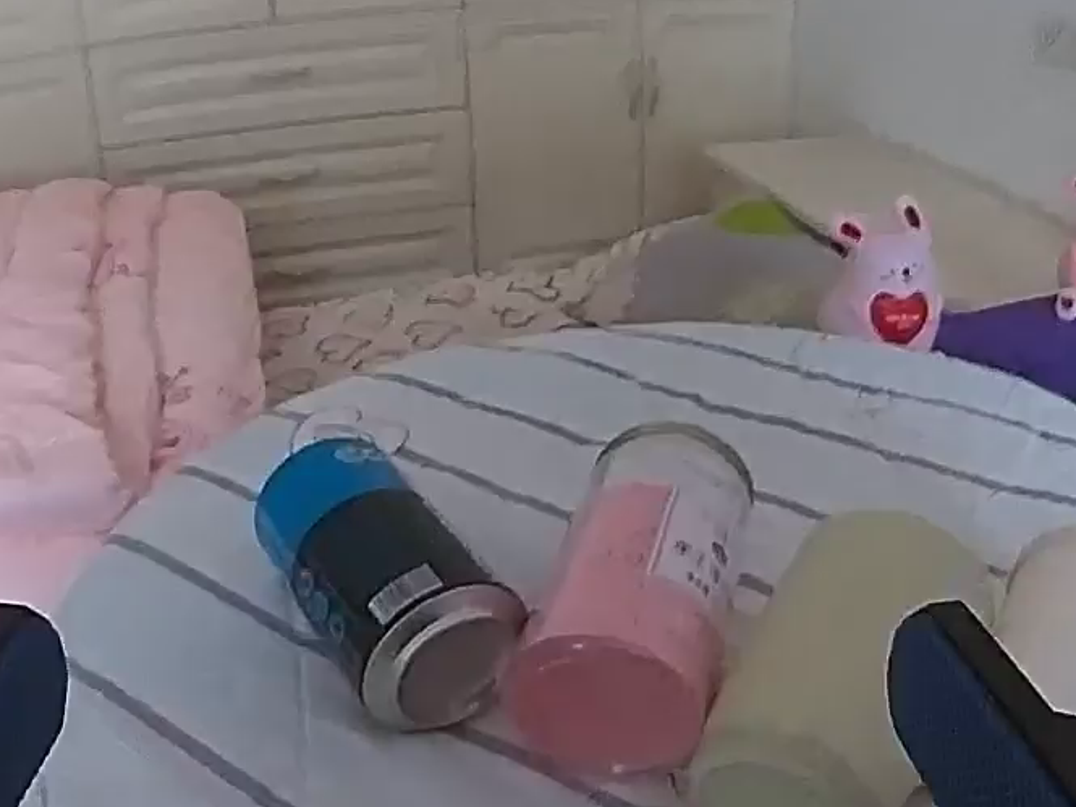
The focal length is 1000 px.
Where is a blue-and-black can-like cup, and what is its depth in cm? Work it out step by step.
Pixel: (389, 584)
Edges: (325, 637), (447, 526)
Size in pixels = √((447 − 325)² + (637 − 526)²) = 165 px
Physical size ≈ 5.7 cm
Depth = focal length × physical size ÷ size in pixels = 1000 × 5.7 ÷ 165 = 34.5 cm
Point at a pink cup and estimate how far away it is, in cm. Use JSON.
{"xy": [622, 657], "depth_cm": 28.2}
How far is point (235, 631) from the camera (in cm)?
37.5
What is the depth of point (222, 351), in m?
1.174
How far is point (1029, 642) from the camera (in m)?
0.273
